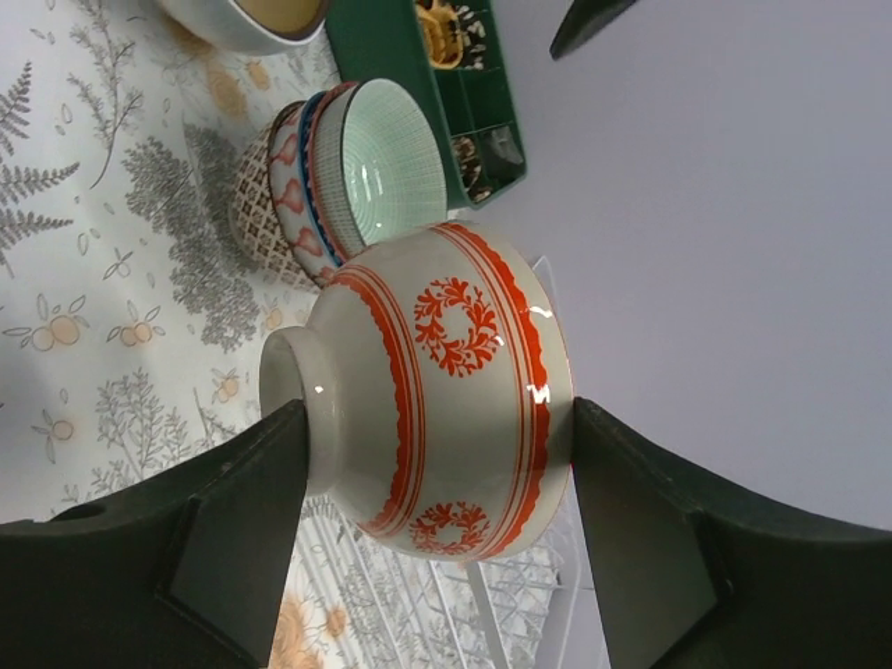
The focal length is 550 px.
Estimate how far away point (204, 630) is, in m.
0.083
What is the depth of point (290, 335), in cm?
14.7
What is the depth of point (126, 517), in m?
0.071
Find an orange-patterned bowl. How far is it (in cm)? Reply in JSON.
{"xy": [428, 368], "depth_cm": 13.3}
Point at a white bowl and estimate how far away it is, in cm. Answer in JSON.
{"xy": [218, 21], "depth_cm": 27.1}
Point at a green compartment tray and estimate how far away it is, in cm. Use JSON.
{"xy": [377, 38], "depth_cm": 42.5}
